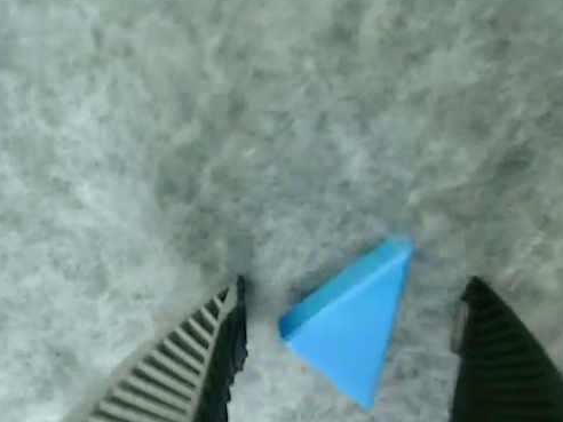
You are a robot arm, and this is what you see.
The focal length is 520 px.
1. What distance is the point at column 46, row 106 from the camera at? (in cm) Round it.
10
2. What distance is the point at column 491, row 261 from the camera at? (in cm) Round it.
11
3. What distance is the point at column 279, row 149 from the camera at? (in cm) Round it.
10
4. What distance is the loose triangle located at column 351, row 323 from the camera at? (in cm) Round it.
11
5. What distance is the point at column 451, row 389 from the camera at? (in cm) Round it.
13
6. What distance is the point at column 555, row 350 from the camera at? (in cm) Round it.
13
